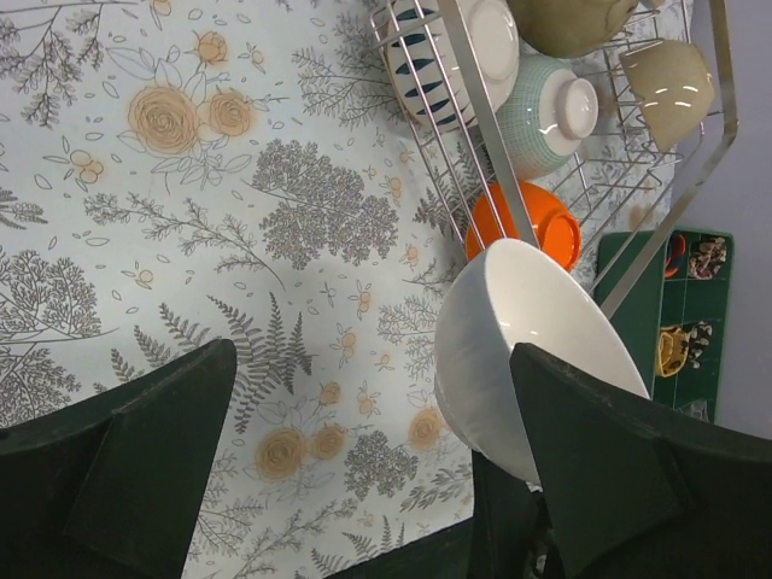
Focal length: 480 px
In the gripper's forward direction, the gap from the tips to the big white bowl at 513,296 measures 7 cm.
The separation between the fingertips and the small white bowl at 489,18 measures 28 cm.
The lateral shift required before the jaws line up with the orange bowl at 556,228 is 15 cm to the right.
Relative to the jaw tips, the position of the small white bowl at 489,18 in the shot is higher.
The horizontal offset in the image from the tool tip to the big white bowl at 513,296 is 7 cm to the right.
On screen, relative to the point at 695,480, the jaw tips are higher.
